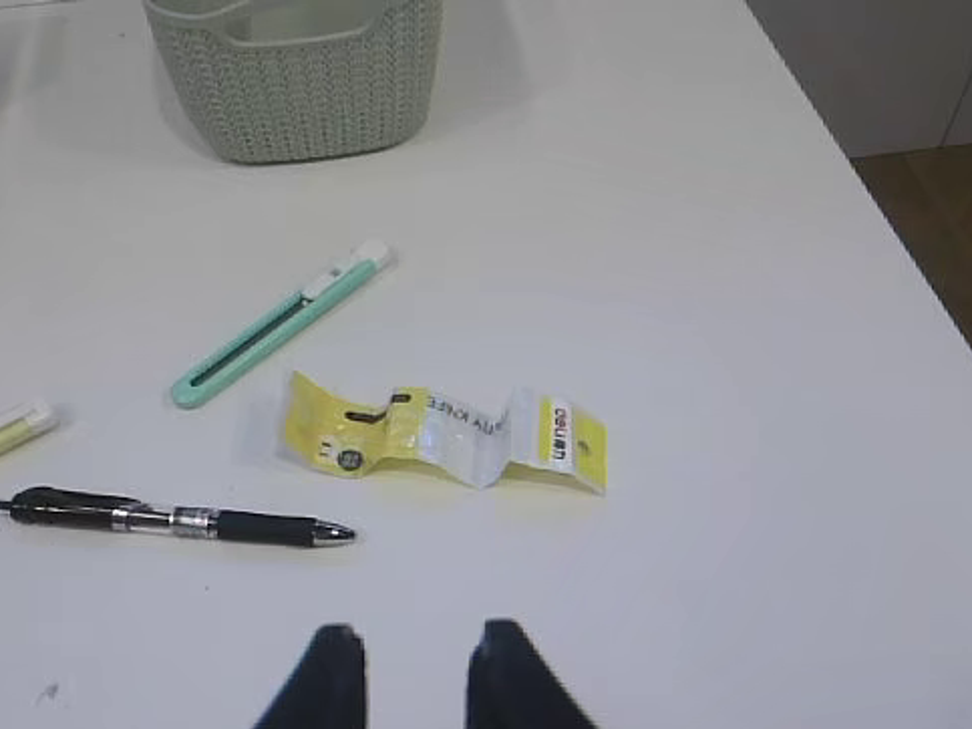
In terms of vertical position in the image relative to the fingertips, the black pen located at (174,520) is further up.
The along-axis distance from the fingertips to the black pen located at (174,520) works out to 24.1 centimeters.
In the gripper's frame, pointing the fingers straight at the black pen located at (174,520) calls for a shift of 8.7 centimeters left and 11.3 centimeters down.
